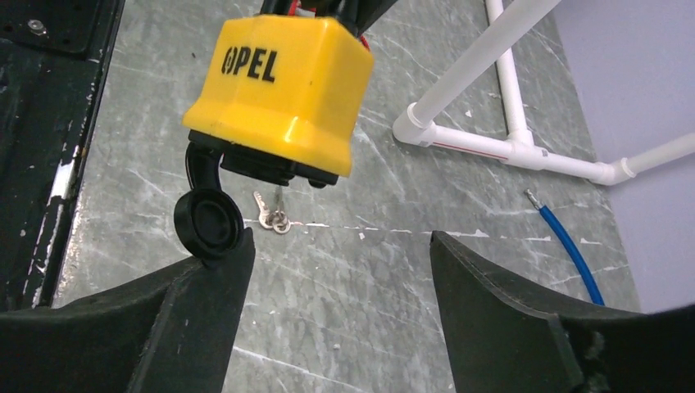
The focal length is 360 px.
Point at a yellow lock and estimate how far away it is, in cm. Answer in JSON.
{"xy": [279, 102], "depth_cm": 8.2}
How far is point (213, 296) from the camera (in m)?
0.107
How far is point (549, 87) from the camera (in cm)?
62.0
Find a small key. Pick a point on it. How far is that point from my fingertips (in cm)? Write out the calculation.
Where the fingertips would meet: at (340, 239), depth ≈ 14.9 cm
Small key: at (264, 216), depth ≈ 34.3 cm
Forward = object depth - fingertip depth = 34.3 - 14.9 = 19.4 cm
Right of the fingertips ≈ -8.1 cm
Down from the fingertips ≈ 0.2 cm
Total distance = √(forward² + right² + down²) = √(19.4² + (-8.1)² + 0.2²) = 21.0 cm
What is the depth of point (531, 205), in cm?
50.0
